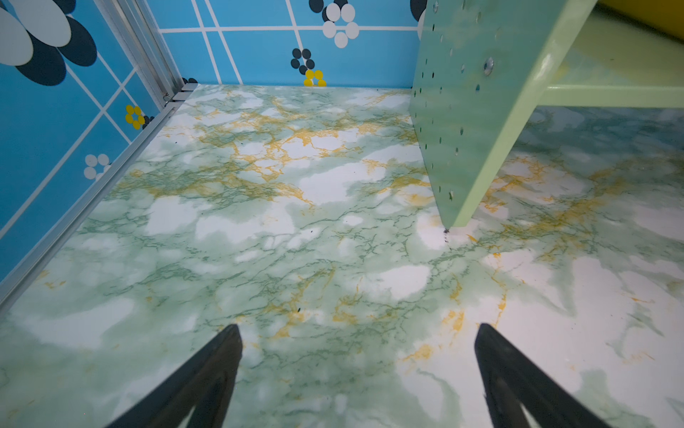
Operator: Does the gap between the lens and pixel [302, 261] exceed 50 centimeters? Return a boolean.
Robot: False
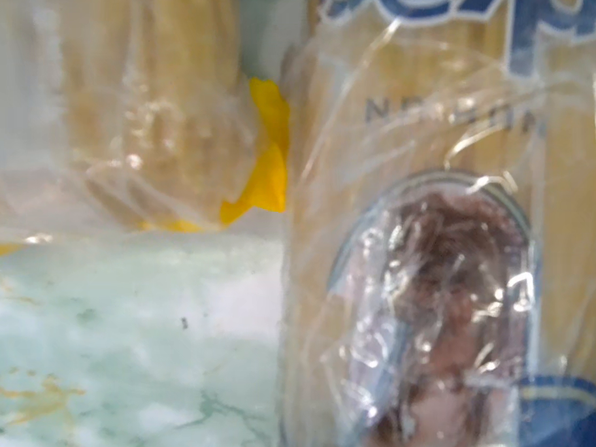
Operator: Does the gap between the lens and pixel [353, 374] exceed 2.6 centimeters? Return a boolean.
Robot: True
